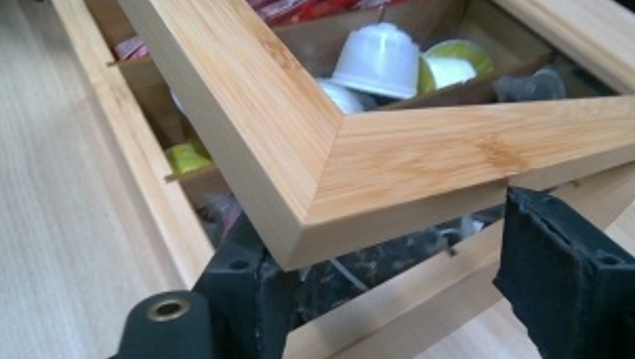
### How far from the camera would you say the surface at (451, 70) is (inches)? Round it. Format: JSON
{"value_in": 9}

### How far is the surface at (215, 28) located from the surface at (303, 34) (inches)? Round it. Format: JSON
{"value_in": 5}

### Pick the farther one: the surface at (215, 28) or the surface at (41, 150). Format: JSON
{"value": "surface at (41, 150)"}

